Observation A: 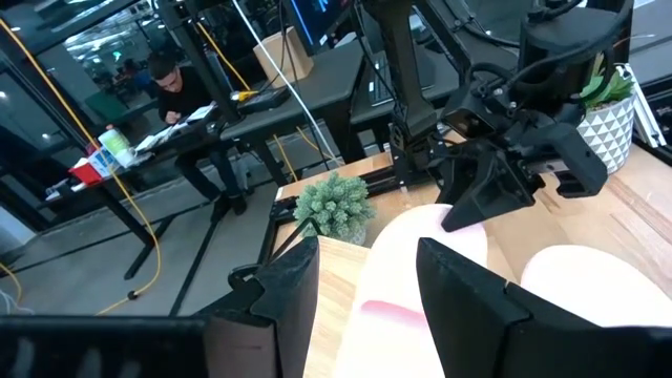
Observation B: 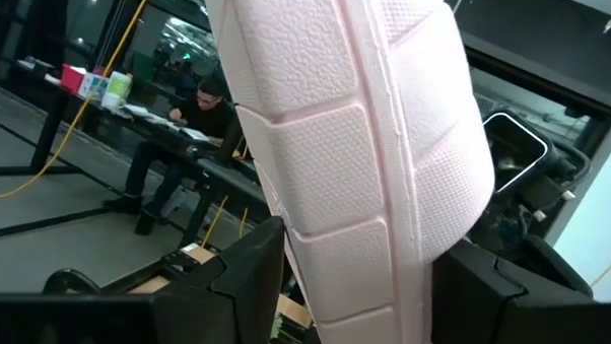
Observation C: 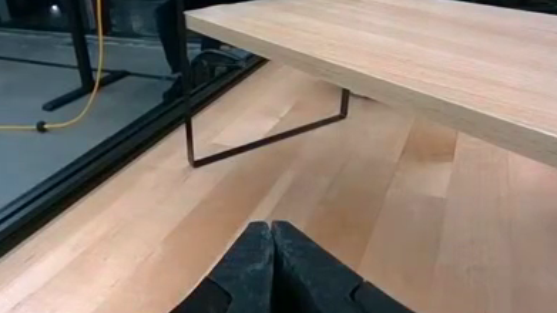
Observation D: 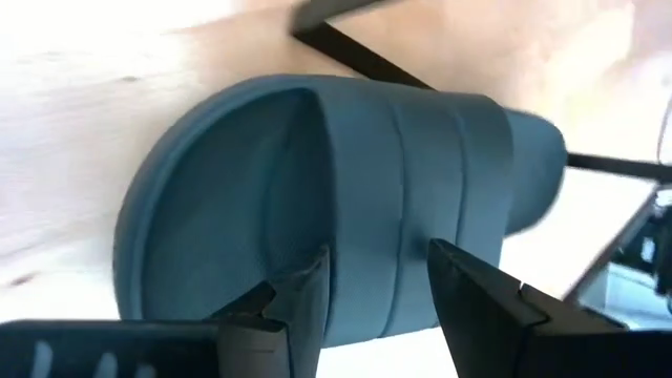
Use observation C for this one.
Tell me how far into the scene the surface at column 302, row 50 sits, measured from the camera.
0.26 m
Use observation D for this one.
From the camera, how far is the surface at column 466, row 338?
0.08 m
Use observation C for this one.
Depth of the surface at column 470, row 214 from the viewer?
0.39 m
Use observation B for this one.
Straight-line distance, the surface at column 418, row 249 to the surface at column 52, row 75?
2.74 m
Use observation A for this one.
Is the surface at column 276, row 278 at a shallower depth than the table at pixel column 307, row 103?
Yes
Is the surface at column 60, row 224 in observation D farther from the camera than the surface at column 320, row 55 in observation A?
No
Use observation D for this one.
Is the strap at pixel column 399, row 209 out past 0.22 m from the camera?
No
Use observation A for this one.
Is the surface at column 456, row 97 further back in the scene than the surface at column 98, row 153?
No
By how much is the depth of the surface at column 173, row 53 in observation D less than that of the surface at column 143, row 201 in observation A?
3.96 m
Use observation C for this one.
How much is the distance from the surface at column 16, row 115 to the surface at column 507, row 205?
3.05 m
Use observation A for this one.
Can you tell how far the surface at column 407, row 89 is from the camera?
0.60 m
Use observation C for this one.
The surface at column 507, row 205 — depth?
0.40 m
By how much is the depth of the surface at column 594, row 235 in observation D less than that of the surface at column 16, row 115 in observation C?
2.35 m
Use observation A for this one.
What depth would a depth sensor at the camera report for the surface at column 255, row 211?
2.84 m
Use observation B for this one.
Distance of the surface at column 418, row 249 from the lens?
0.08 m
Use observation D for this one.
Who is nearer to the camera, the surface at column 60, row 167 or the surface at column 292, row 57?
The surface at column 60, row 167
